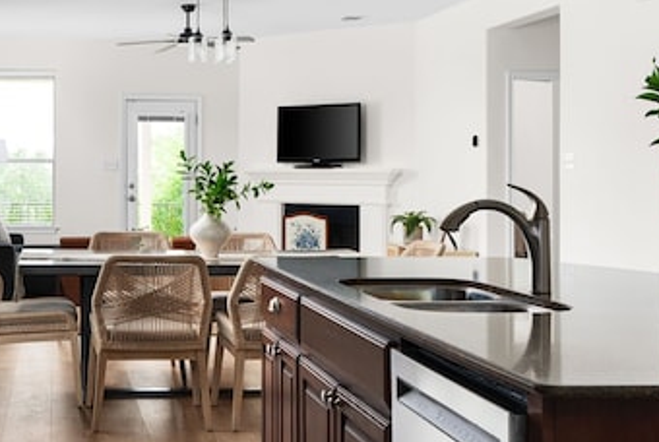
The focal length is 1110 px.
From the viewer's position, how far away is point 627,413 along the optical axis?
1581 millimetres

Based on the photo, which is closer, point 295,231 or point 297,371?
point 297,371

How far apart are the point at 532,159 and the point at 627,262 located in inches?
125

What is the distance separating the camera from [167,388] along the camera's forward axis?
5908 mm

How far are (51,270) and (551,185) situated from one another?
6.06 meters

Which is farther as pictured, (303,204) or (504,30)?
(303,204)

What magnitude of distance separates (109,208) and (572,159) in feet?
19.6

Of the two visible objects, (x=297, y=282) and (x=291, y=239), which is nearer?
(x=297, y=282)

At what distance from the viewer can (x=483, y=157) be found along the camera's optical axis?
9462 mm

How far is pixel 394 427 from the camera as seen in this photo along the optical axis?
2.22 m

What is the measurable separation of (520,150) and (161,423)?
19.1ft

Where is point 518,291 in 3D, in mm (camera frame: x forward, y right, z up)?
(2735, 454, -170)

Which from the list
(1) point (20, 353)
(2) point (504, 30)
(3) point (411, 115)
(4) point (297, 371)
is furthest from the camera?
(3) point (411, 115)

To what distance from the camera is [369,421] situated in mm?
2410

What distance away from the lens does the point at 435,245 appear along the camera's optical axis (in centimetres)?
595

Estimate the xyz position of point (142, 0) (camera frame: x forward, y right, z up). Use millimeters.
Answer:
(9453, -1607, 1892)

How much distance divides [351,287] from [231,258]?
3091 mm

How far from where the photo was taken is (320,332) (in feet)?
9.45

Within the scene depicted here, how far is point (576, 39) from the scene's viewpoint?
7.80 metres

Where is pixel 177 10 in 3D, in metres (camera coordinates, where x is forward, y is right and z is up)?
(9.93, -1.37, 1.89)

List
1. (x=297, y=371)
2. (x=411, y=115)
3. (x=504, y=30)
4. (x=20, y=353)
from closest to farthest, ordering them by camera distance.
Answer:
(x=297, y=371) < (x=20, y=353) < (x=504, y=30) < (x=411, y=115)

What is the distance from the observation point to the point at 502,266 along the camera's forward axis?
3488mm

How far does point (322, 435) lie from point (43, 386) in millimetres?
3509
